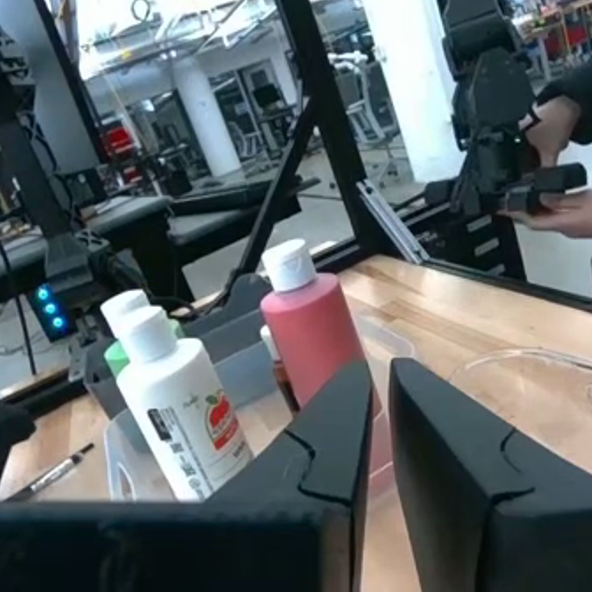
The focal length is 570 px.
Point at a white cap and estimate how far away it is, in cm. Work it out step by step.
Position in the image: (289, 265)
Opposite edges: (269, 273), (310, 258)
Size in the image = sqrt((310 - 269)**2 + (273 - 258)**2) = 44 px
Real size ~ 2.5 cm
Distance from the camera = focal length * real size / size in the image = 570 * 2.5 / 44 = 32.4 cm
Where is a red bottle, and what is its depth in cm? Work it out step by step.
Position in the image: (305, 309)
Opposite edges: (272, 333), (346, 304)
Size in the image = sqrt((346 - 272)**2 + (333 - 304)**2) = 79 px
Real size ~ 4.6 cm
Distance from the camera = focal length * real size / size in the image = 570 * 4.6 / 79 = 33.2 cm
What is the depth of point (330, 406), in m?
0.082
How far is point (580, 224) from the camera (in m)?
0.516
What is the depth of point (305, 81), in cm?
77.9
